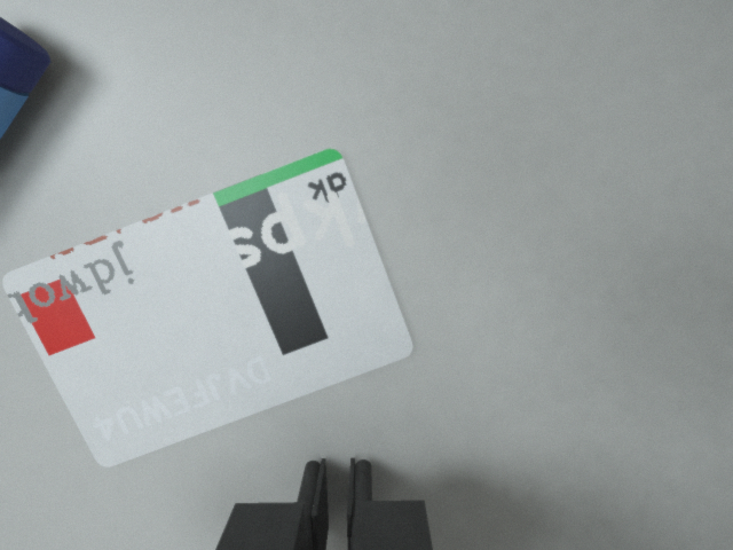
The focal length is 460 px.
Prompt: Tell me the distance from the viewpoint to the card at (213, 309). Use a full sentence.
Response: In camera coordinates, the card at (213, 309) has a depth of 11.1cm.

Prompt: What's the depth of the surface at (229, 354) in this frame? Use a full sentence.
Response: The distance from the camera to the surface at (229, 354) is 11.3cm.

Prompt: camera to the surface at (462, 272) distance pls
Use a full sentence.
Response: The surface at (462, 272) is at a depth of 11.2cm.

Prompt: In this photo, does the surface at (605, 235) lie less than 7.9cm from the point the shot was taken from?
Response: nope

